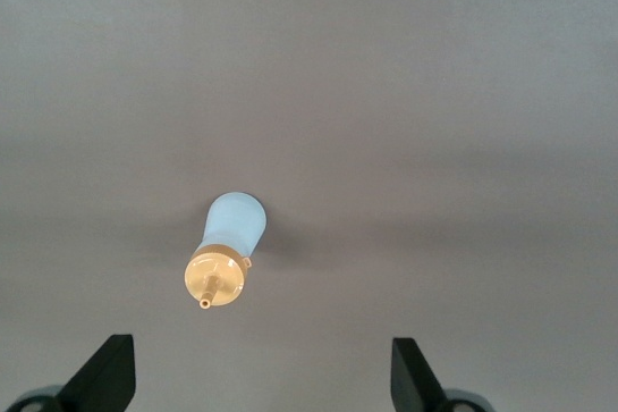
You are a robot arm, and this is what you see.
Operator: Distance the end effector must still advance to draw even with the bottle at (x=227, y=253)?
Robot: About 22.6 centimeters
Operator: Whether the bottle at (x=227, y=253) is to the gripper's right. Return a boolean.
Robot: False
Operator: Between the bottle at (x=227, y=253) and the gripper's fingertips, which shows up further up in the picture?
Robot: The bottle at (x=227, y=253)
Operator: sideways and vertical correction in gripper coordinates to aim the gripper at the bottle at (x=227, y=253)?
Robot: Left: 4.8 centimeters, then down: 2.6 centimeters
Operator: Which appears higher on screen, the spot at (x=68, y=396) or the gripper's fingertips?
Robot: The gripper's fingertips
